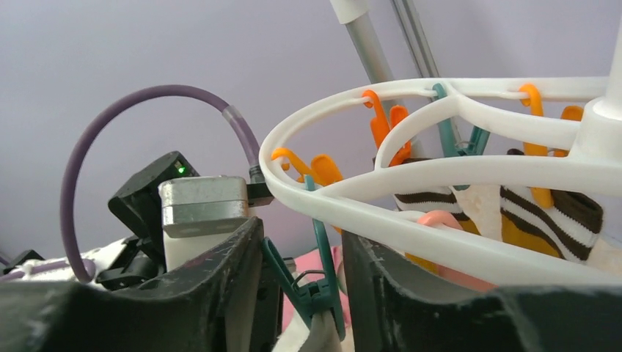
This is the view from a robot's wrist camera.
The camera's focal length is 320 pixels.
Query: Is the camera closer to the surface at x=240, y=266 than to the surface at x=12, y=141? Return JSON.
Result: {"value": true}
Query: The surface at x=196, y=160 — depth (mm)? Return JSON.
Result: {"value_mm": 697}
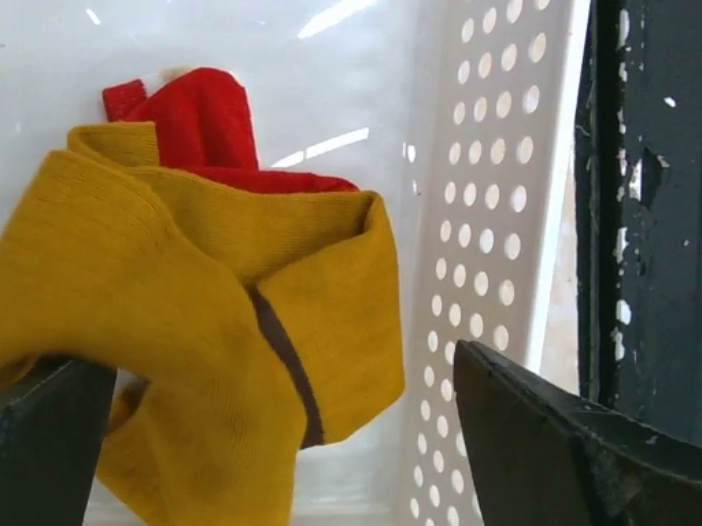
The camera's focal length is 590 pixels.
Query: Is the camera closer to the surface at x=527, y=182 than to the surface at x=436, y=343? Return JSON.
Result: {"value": true}
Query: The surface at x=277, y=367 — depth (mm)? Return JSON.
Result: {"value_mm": 189}
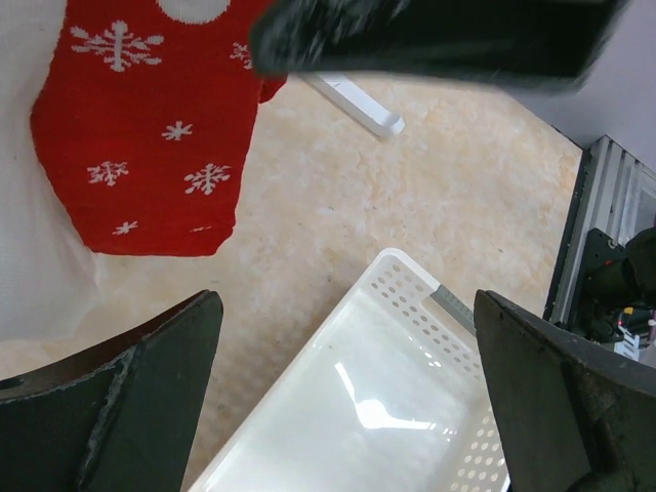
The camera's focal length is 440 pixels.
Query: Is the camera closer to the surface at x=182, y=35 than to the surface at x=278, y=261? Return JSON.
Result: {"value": true}
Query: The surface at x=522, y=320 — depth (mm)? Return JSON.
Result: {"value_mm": 110}
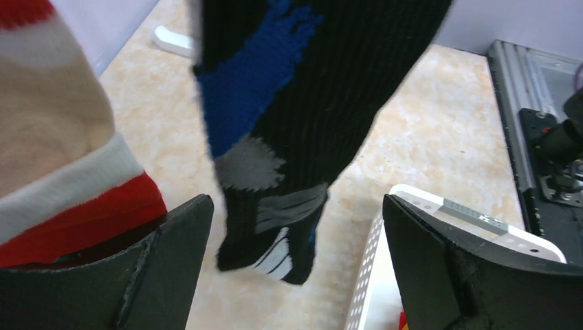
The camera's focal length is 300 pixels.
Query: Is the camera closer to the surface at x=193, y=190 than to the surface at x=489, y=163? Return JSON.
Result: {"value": true}
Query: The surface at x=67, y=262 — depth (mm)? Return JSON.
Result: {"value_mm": 67}
